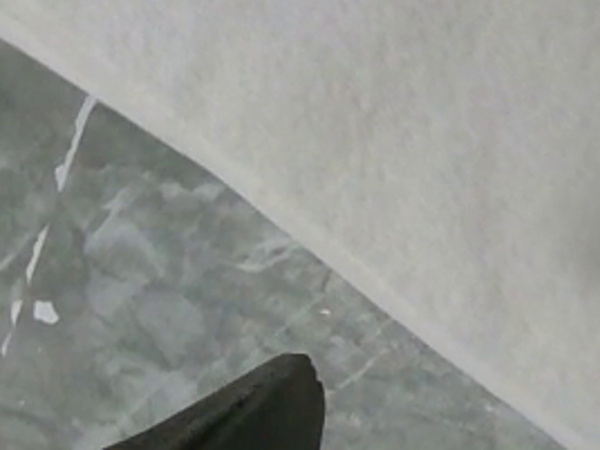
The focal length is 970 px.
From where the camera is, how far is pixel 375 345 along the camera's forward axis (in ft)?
0.735

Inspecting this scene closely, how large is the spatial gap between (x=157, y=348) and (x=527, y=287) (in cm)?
10.4

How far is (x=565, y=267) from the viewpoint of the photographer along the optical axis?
19.4 centimetres

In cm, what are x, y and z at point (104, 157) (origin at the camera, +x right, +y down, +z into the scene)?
(-4.6, -1.6, 26.4)

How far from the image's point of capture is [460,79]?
20.3cm

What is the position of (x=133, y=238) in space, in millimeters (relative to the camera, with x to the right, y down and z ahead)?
(-39, 4, 262)

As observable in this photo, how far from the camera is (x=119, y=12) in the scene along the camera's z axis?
0.253 m

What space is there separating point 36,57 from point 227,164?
6.3cm

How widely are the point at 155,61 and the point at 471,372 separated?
0.347ft

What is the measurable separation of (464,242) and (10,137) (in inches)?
5.24

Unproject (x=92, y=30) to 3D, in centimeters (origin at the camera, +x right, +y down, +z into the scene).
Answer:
(-4.7, -4.7, 25.9)

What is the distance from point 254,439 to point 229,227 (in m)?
0.124

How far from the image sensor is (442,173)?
0.208m

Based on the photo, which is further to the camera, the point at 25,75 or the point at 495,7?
the point at 25,75

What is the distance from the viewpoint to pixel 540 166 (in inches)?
7.66

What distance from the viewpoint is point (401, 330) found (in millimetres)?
220

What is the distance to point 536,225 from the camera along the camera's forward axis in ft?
0.645

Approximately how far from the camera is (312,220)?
0.229 metres

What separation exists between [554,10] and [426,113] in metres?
0.036
